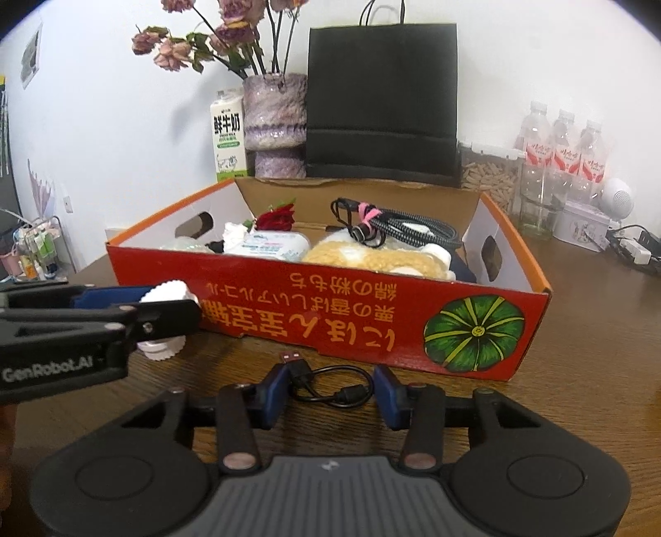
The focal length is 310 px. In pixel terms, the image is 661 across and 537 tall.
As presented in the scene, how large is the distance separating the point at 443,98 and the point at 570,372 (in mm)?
412

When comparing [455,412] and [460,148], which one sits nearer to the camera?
[455,412]

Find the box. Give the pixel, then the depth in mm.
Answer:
(331, 314), 179 mm

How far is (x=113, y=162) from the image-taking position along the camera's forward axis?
81.1 centimetres

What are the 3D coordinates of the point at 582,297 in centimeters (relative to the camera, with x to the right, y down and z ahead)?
(27.9, -0.1, 25.9)

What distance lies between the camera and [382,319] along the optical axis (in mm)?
171

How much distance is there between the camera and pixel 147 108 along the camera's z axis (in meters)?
0.663

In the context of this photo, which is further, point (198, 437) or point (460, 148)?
point (460, 148)

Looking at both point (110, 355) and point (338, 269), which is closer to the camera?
point (110, 355)

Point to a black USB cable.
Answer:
(331, 382)

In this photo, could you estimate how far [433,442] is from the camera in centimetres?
6.3

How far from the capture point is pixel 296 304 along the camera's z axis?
0.182m

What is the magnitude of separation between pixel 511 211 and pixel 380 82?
0.305 metres

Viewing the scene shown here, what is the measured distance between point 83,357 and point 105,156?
46.73 inches

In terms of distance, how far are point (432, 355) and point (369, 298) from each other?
0.179 feet

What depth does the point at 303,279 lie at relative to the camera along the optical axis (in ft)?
0.555

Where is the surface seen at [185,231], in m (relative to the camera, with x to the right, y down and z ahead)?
(-0.159, -0.073, 0.300)

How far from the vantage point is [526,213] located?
0.405 meters

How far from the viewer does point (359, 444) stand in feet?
0.487
